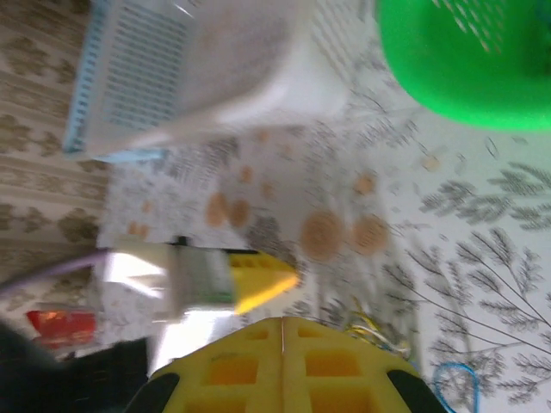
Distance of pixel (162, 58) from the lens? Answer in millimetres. Roughly 448 mm from the viewpoint.
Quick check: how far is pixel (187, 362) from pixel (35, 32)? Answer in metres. I get 0.752 m.
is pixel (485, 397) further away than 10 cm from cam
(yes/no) Yes.
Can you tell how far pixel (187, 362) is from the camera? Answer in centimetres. It's 6.8 cm away.
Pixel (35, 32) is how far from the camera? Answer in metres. About 0.594 m.
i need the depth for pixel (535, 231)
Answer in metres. I'd estimate 0.173 m.
